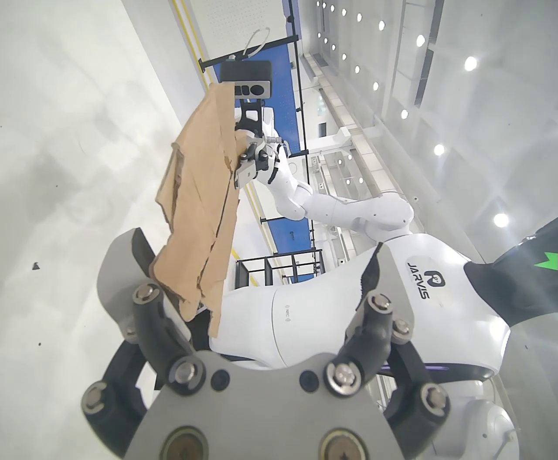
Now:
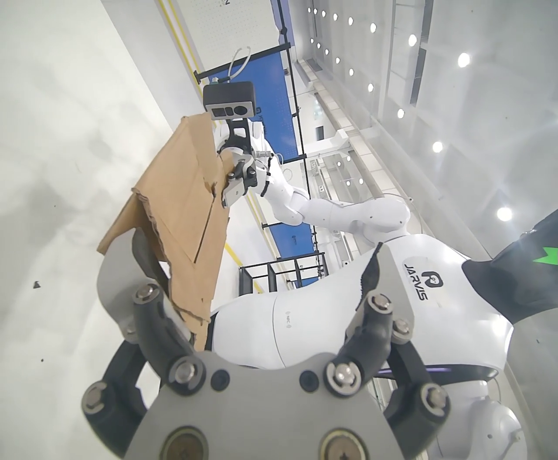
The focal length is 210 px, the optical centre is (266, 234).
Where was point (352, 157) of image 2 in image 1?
[353, 155]
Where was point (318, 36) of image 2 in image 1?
[325, 31]
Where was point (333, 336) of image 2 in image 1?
[333, 334]
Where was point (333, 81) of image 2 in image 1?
[338, 77]
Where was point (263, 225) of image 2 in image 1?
[261, 220]
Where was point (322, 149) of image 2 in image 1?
[324, 146]
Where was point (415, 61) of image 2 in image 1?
[421, 62]
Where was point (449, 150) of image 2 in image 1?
[450, 153]
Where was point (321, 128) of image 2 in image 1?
[323, 124]
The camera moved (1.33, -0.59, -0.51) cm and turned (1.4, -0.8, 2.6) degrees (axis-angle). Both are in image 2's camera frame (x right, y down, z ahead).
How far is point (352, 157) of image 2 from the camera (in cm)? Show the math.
In image 1: (353, 155)
Lens distortion: small
Corrected for the turn = (353, 155) rotated by (-1.4, 0.8, -2.6) degrees = (352, 156)
Parallax in y = 156 − 157 = -1 px, too small to triangulate
Depth ≈ 601.4 cm
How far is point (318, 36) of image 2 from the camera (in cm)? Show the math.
In image 1: (325, 31)
Lens distortion: too large to triangulate
Depth ≈ 608.9 cm
